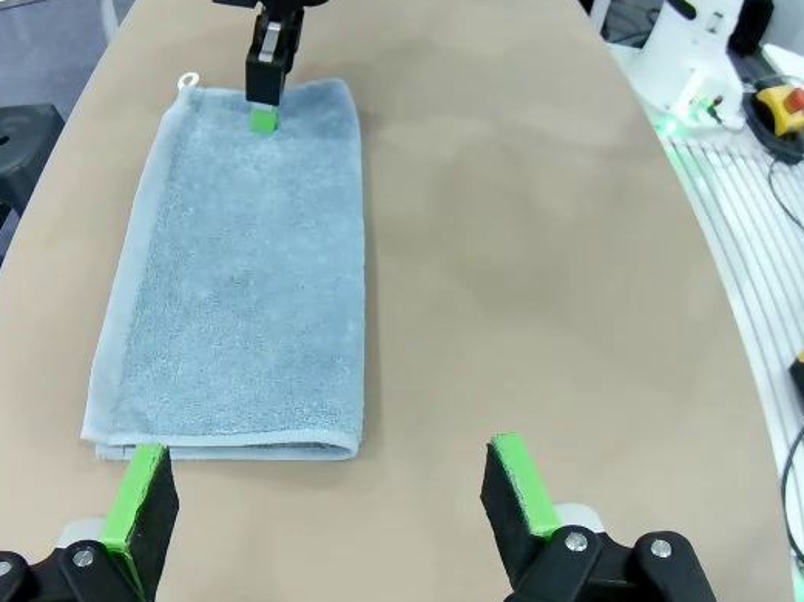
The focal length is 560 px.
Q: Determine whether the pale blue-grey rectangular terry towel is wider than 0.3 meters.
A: no
